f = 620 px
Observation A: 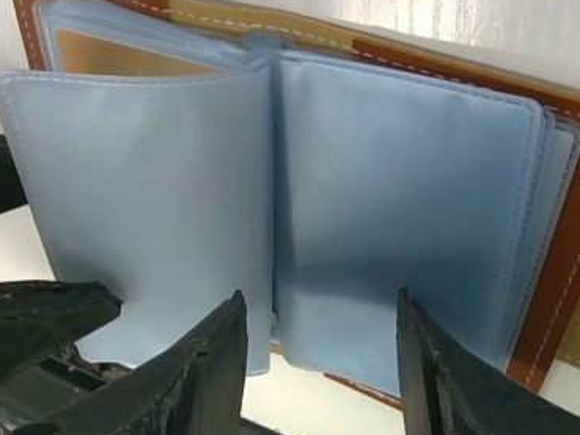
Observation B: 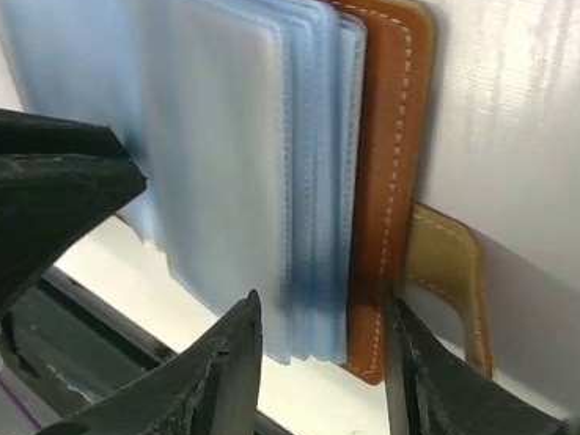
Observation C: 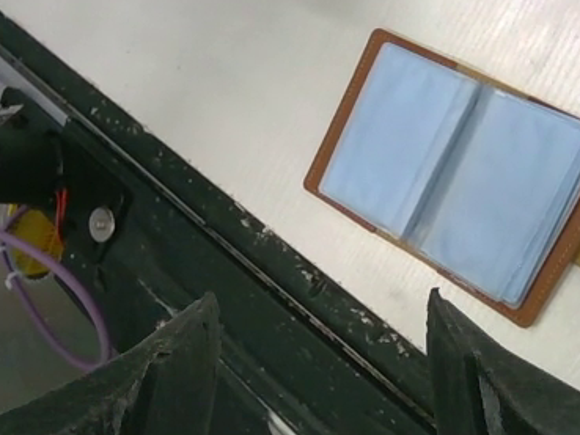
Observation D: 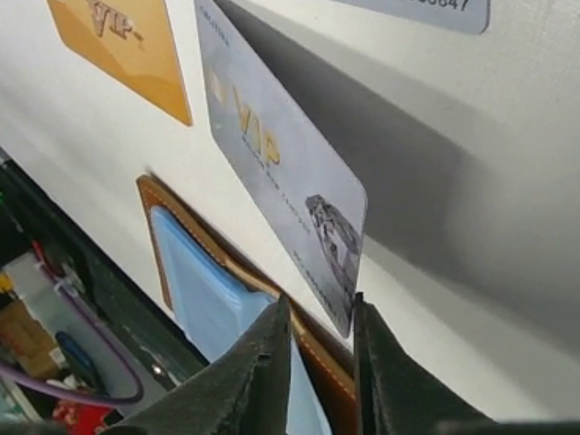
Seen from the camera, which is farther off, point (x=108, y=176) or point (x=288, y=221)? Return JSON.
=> {"value": "point (x=108, y=176)"}
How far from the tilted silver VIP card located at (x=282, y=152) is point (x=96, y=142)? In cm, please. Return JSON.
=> {"value_cm": 16.8}
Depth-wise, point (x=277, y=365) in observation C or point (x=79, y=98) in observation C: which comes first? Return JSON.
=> {"value": "point (x=277, y=365) in observation C"}
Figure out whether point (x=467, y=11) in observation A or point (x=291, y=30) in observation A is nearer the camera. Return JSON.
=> {"value": "point (x=467, y=11) in observation A"}
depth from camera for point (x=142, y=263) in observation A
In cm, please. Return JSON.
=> {"value_cm": 15.3}
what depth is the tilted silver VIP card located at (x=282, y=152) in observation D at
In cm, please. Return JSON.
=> {"value_cm": 15.6}
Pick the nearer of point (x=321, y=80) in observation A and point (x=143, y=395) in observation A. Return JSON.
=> {"value": "point (x=143, y=395) in observation A"}
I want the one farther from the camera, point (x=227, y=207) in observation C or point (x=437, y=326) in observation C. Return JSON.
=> {"value": "point (x=227, y=207) in observation C"}
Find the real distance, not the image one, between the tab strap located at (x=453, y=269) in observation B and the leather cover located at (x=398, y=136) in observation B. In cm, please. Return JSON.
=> {"value_cm": 3.2}
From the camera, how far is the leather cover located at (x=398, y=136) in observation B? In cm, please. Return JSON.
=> {"value_cm": 12.1}
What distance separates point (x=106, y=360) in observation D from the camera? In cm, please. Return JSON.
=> {"value_cm": 70.5}
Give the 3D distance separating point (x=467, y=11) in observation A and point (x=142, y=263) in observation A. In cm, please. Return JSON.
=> {"value_cm": 9.4}
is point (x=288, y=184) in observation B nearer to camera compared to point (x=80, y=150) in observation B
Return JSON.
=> {"value": true}
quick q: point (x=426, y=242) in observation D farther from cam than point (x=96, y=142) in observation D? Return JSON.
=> {"value": false}
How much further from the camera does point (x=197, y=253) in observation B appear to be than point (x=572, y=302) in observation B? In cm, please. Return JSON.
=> {"value_cm": 6.1}
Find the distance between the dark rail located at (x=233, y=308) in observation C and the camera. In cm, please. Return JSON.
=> {"value_cm": 42.4}
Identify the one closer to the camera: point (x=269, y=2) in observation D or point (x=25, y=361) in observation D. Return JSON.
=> {"value": "point (x=269, y=2) in observation D"}
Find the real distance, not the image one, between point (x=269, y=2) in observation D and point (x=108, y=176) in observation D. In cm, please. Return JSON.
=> {"value_cm": 19.2}
